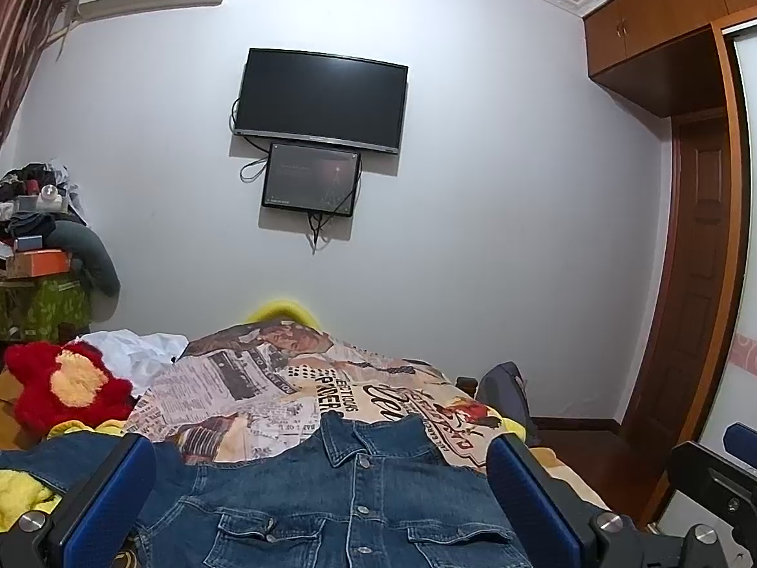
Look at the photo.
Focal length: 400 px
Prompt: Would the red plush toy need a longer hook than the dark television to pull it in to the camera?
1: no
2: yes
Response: 1

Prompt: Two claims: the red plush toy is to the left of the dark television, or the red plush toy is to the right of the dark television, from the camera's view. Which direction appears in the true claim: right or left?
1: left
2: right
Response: 1

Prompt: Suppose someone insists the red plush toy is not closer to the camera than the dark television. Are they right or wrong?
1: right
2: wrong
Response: 2

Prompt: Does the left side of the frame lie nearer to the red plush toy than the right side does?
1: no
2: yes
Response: 2

